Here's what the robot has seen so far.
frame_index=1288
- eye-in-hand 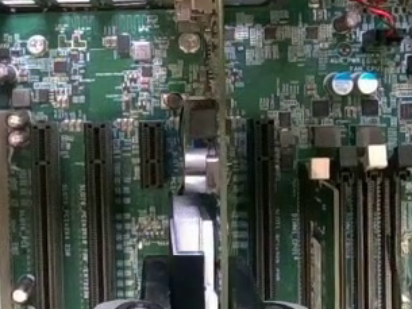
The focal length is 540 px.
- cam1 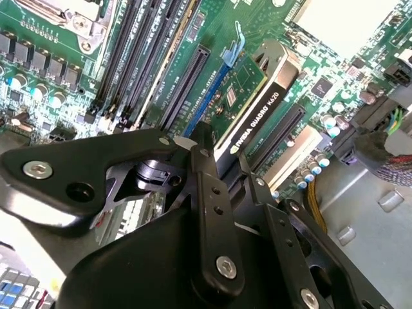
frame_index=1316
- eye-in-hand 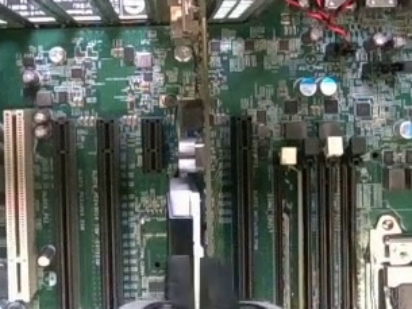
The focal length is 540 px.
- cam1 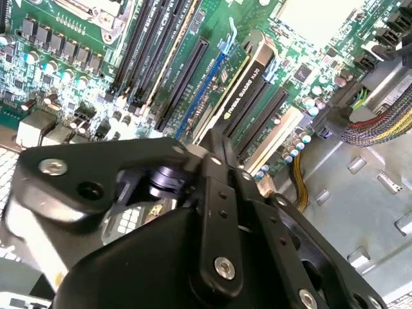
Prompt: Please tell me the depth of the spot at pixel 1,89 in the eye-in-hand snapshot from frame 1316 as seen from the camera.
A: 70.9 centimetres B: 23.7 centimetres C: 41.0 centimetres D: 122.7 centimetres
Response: B: 23.7 centimetres

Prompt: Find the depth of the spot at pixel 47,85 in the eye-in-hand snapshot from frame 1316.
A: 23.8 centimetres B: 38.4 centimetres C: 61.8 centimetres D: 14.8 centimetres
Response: A: 23.8 centimetres

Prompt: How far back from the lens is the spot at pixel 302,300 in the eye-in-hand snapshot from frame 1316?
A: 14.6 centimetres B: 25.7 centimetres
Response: B: 25.7 centimetres

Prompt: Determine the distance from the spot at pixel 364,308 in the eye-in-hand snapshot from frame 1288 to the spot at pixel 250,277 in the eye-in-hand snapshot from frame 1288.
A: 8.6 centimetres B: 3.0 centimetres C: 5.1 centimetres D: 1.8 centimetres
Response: A: 8.6 centimetres

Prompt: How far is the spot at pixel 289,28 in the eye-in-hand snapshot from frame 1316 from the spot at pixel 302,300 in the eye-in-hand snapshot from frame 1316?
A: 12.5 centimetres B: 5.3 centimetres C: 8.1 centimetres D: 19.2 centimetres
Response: A: 12.5 centimetres

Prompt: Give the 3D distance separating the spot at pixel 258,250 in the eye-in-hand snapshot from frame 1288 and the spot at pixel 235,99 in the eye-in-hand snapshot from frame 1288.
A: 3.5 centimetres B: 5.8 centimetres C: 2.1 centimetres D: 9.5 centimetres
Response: B: 5.8 centimetres

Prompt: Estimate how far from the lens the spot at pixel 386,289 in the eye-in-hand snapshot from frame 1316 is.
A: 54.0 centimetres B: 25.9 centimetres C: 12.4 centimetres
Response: B: 25.9 centimetres

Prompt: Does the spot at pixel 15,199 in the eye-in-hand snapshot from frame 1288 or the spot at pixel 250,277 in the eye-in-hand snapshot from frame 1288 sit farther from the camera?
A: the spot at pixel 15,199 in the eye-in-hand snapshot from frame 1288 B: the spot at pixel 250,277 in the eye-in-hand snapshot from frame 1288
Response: A: the spot at pixel 15,199 in the eye-in-hand snapshot from frame 1288

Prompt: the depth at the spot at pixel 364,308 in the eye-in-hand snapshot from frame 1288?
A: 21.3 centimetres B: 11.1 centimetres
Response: A: 21.3 centimetres

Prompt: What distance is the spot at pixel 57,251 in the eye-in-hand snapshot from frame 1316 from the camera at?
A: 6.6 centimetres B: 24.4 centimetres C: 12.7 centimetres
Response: B: 24.4 centimetres

